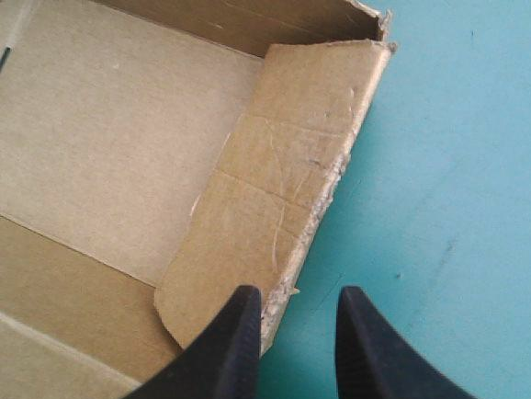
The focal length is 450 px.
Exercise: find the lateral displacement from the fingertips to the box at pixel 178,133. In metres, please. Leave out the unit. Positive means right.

-0.078

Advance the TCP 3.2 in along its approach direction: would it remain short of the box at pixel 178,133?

yes

